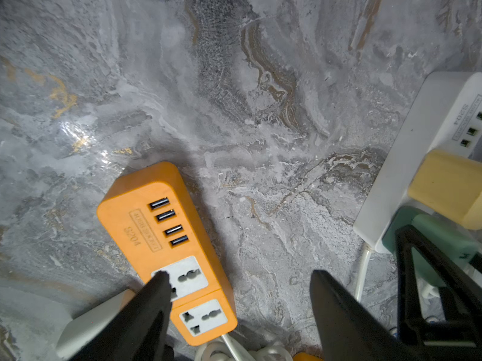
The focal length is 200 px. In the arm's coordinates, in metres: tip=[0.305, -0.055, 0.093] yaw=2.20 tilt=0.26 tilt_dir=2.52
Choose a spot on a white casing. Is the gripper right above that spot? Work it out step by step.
White casing: at (455, 93)
Going straight down, the gripper lands at: (218, 194)
Error right in the image ≈ 0.186 m
Error up in the image ≈ 0.075 m
Image right, in the arm's axes = (cos(yaw), sin(yaw)) = (cos(2.20), sin(2.20)) = (-0.589, 0.808)
Image up, in the arm's axes = (-sin(yaw), cos(yaw)) = (-0.808, -0.589)
Move = error right × image right + error up × image up = 0.186 × (-0.589, 0.808) + 0.075 × (-0.808, -0.589) = (-0.170, 0.106) m
Target = tip + move = (0.305, -0.055) + (-0.170, 0.106) = (0.135, 0.051) m
Distance to move = √((-0.170)² + 0.106²) = 0.200 m
Lined up (within 0.02 m)? 0.200 ≥ 0.02, so no
